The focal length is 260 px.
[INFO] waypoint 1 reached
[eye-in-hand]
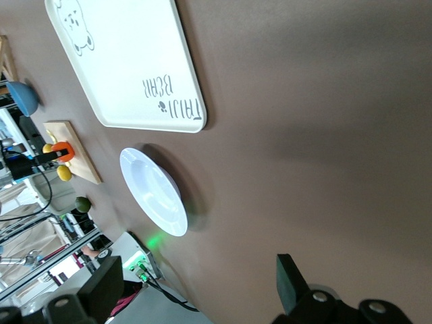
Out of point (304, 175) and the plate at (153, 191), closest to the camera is point (304, 175).
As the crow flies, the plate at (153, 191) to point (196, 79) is 35.2 cm.
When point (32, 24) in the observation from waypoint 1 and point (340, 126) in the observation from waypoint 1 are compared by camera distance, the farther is point (32, 24) in the observation from waypoint 1.
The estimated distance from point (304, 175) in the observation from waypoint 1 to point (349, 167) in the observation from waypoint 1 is 5.3 cm.
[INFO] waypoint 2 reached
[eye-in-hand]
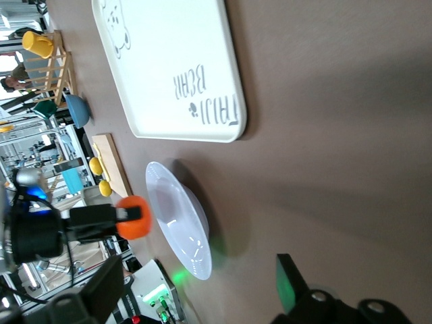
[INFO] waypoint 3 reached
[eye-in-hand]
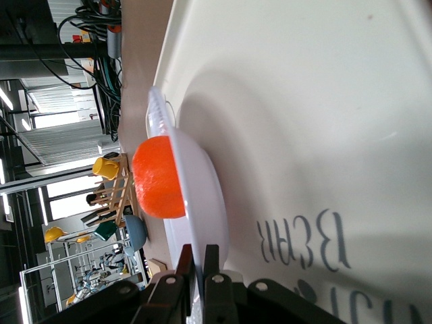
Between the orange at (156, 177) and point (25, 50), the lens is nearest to the orange at (156, 177).
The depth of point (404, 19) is 7.6 cm.
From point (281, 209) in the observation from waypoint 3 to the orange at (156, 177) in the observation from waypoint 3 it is 10.2 cm.
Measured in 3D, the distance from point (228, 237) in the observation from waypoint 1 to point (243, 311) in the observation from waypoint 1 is 25.6 cm.
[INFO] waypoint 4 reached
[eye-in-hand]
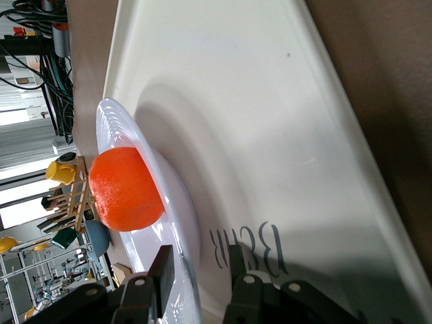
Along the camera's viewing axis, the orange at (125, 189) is 20.2 cm out.
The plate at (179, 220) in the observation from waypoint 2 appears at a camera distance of 51.2 cm.
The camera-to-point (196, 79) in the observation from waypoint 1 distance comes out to 33.3 cm.
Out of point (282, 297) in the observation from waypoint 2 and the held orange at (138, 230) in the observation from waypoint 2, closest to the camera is point (282, 297) in the observation from waypoint 2.
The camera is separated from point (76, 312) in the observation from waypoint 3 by 9.5 cm.
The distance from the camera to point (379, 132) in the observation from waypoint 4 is 7.9 cm.
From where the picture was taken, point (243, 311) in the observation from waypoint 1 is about 62.1 cm away.
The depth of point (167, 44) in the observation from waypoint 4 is 17.2 cm.
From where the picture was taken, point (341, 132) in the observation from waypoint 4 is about 8.3 cm away.
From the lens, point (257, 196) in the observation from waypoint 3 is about 17.7 cm away.
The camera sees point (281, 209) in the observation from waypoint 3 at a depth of 15.6 cm.
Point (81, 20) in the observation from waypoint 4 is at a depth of 38.6 cm.
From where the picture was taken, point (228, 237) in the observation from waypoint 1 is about 49.1 cm away.
